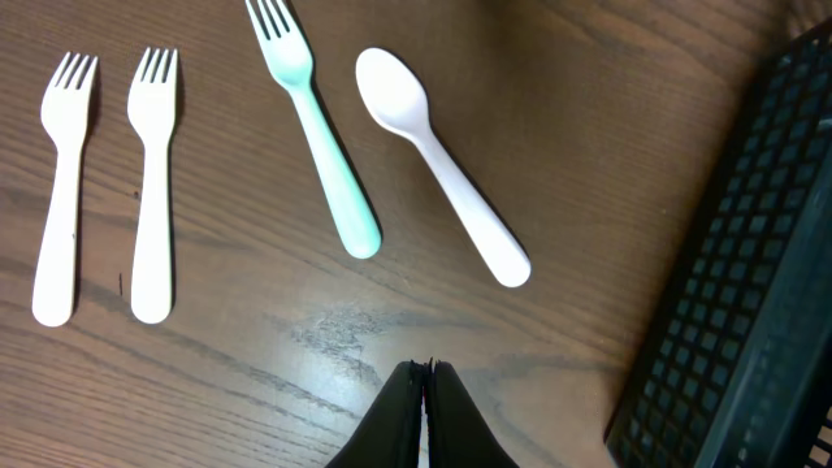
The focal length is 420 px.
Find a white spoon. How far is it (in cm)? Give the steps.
Position in the image: (394, 96)
Edge pixels: (365, 50), (511, 287)
Size in pixels = √((511 - 365)² + (287 - 50)²) = 278 px
Actual size ≈ 16.3 cm
Depth = focal length × actual size / size in pixels = 420 × 16.3 / 278 = 24.6 cm
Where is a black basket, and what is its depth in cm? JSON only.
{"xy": [726, 398], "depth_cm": 17.9}
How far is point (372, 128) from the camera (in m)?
0.249
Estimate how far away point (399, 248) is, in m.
0.252
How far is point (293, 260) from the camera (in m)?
0.251
